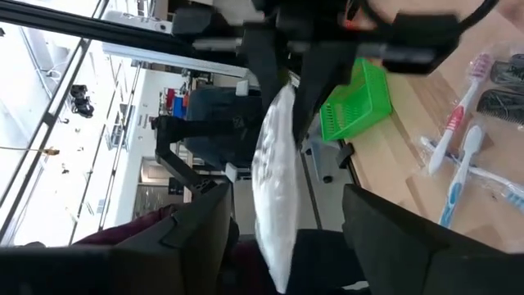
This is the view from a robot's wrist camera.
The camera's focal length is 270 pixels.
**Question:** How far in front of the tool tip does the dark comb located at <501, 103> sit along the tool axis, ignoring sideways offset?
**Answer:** ~20.5 cm.

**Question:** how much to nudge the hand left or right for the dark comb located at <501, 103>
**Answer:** Right by 26.3 cm.

